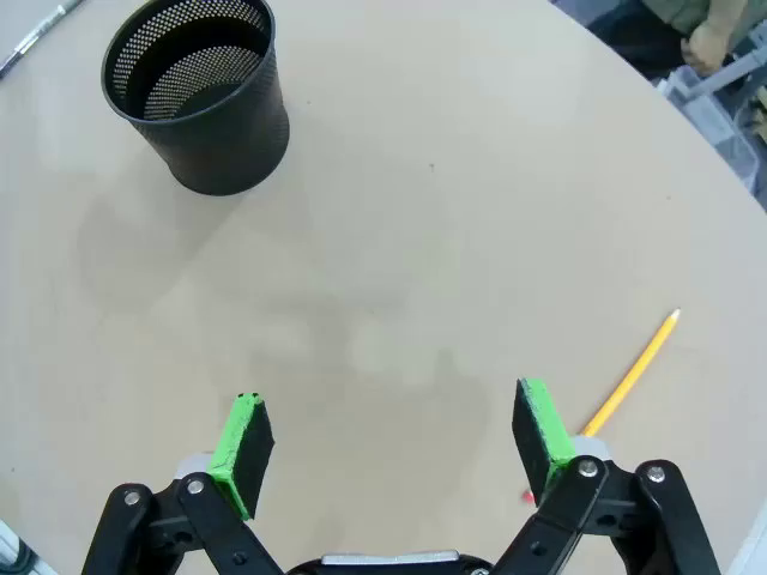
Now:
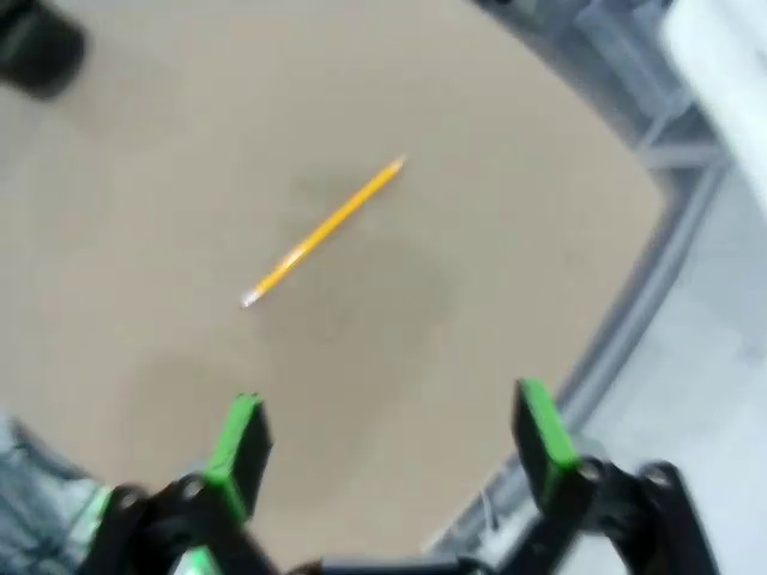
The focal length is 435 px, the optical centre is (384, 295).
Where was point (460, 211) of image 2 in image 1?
[713, 355]
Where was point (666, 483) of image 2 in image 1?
on the gripper
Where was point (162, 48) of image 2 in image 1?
[405, 151]
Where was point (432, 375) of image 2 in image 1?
hidden
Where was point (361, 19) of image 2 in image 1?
[616, 146]
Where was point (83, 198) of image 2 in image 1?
[296, 355]
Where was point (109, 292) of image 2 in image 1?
[339, 491]
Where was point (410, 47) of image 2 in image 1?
[660, 181]
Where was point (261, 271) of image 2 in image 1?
hidden
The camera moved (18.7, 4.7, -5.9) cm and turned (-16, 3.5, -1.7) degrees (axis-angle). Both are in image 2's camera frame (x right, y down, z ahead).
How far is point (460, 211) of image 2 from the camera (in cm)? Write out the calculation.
Match in image 1: (713, 355)
Lens distortion: too large to triangulate
Estimated depth ≈ 36.2 cm
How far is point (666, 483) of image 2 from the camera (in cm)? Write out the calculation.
Match in image 1: it moves with the camera, so can't triangulate
Estimated depth ≈ 8.1 cm
